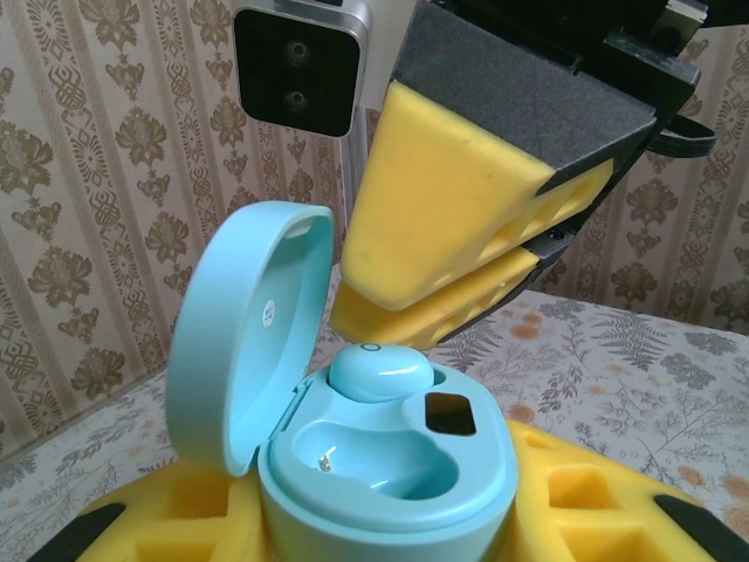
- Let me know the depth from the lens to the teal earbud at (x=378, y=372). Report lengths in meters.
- Roughly 0.085 m.
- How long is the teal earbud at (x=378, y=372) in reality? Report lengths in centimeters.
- Around 2.0 cm long.
